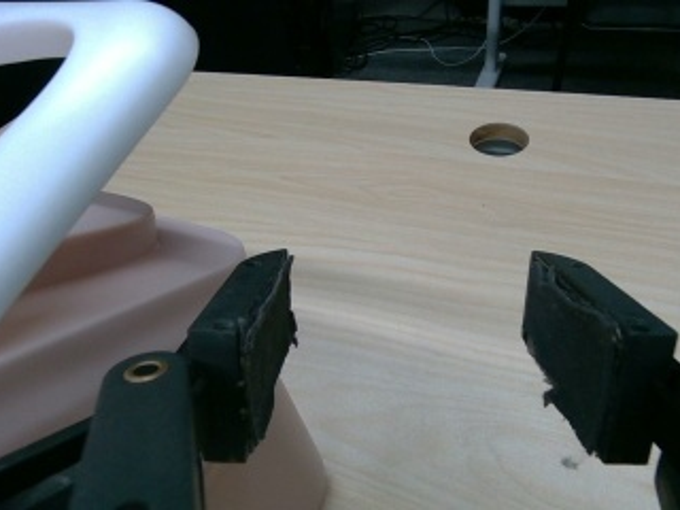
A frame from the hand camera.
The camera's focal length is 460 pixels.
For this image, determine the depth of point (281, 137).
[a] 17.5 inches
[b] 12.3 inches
[a]
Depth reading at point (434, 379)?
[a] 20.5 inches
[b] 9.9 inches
[b]
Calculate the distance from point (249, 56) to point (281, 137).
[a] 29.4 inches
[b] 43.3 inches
[b]
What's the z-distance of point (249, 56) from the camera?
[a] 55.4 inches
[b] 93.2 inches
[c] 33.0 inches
[a]
